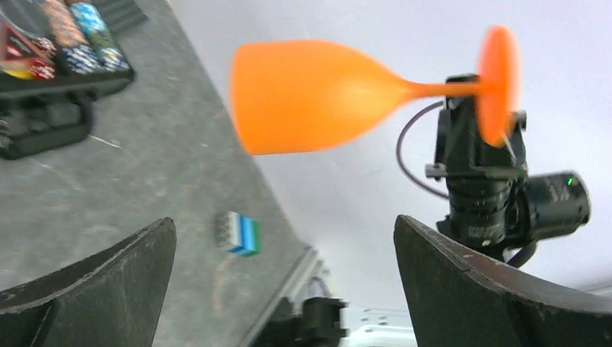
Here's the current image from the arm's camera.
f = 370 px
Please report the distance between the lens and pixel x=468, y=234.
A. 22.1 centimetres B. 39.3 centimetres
B
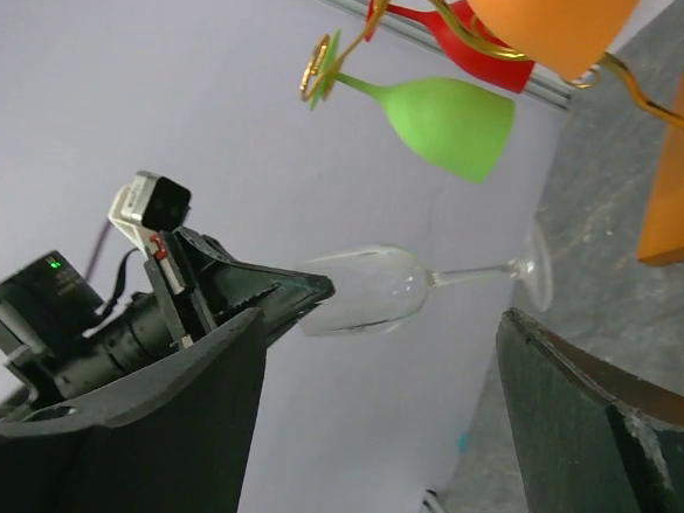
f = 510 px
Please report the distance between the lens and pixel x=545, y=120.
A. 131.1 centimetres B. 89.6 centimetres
B
